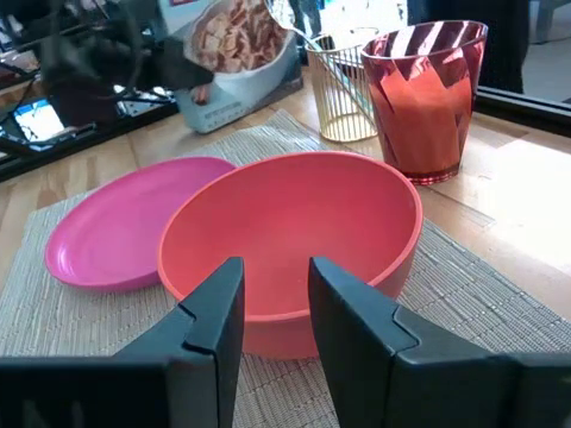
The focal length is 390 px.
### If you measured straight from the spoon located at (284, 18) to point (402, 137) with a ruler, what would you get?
14.0 in

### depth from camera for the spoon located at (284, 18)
22.8 in

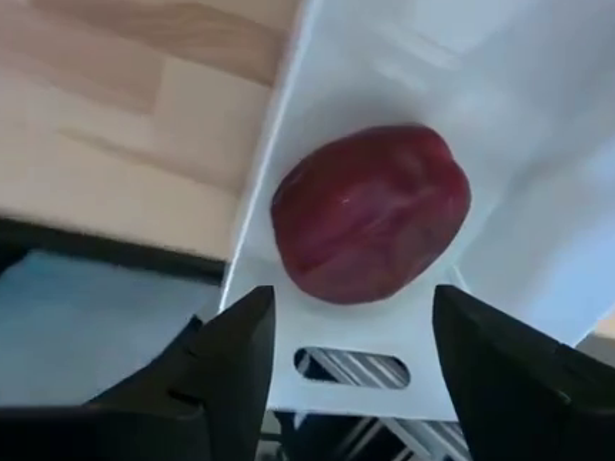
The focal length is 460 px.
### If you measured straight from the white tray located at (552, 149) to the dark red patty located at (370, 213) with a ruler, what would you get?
4.0 in

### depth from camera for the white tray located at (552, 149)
8.3 in

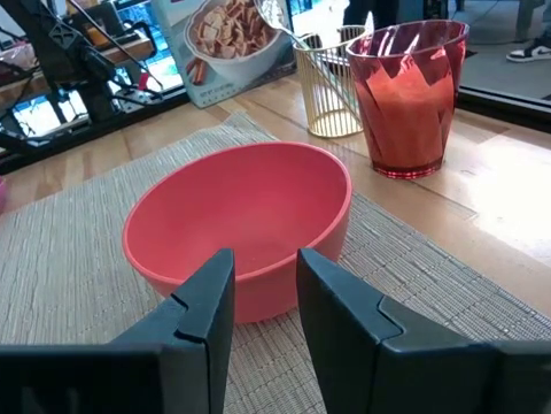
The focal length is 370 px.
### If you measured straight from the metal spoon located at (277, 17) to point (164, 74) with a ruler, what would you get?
9.3 in

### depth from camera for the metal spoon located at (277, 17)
24.7 in

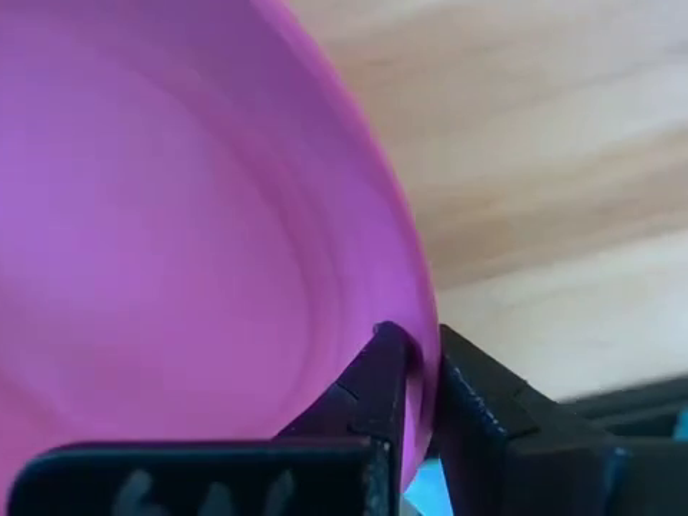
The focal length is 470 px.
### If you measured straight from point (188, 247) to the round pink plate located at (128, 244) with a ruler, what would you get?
0.7 in

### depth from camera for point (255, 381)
5.7 in

